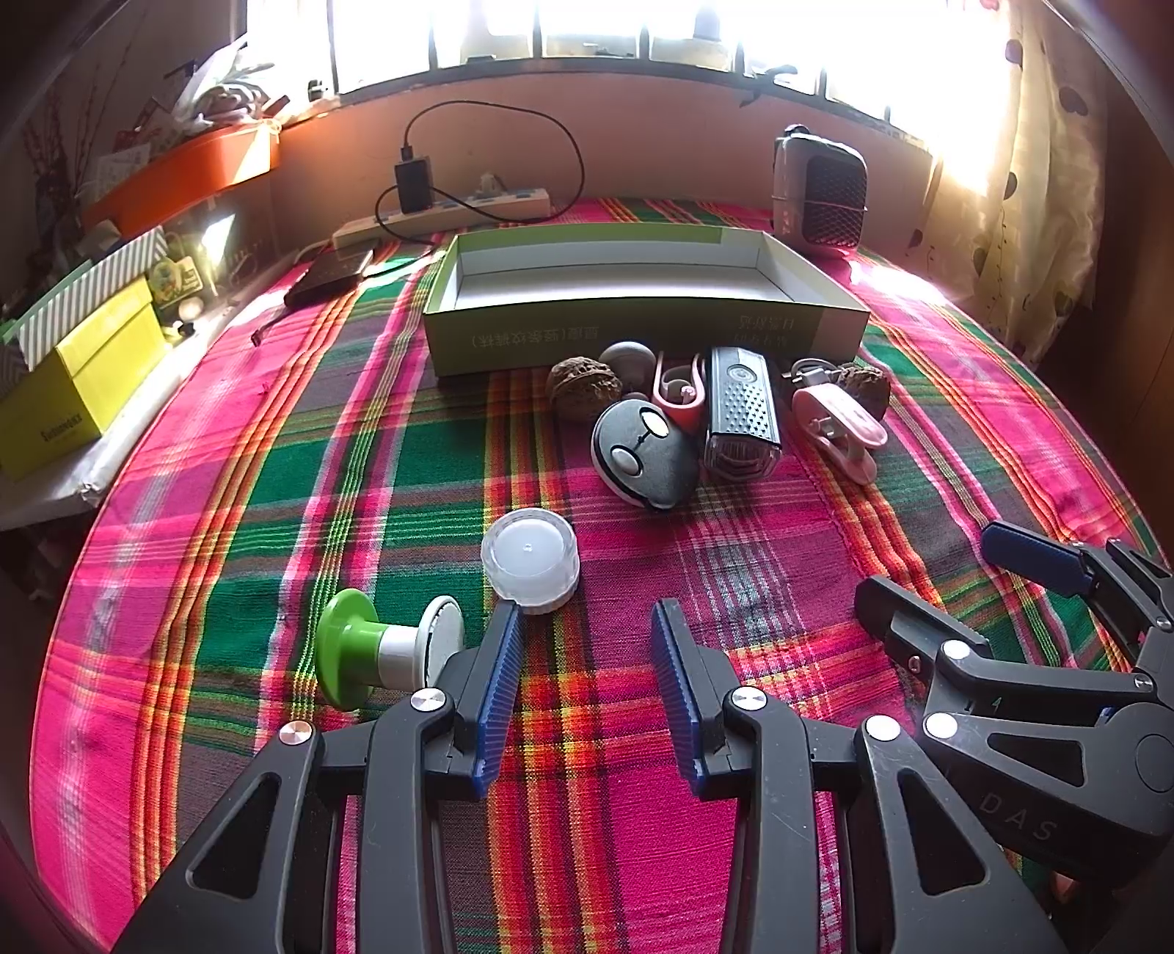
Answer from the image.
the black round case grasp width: 0.040 m.
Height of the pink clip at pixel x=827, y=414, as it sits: 0.023 m.
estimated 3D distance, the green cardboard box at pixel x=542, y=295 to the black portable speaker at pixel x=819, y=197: 0.305 m.
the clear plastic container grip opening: 0.026 m.
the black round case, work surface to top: 0.023 m.
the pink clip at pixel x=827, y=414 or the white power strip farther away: The white power strip.
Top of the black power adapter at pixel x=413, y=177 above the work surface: 0.087 m.
